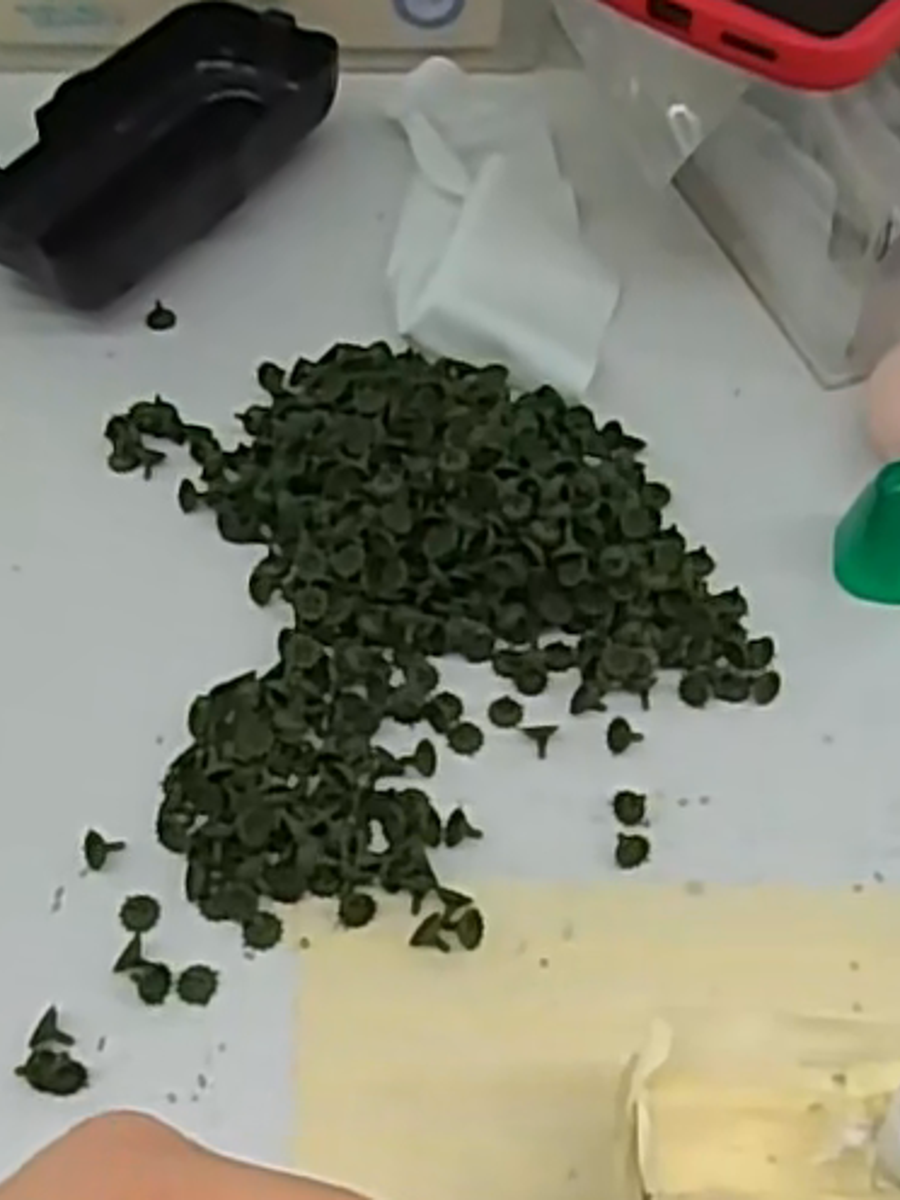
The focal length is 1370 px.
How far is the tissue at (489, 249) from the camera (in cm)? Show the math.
Opposite edges: (430, 58), (582, 395)
Actual size ≈ 9.8 cm
Apparent size = √((582 - 430)² + (395 - 58)²) = 370 px
Distance = focal length × actual size / apparent size = 1370 × 9.8 / 370 = 36.3 cm
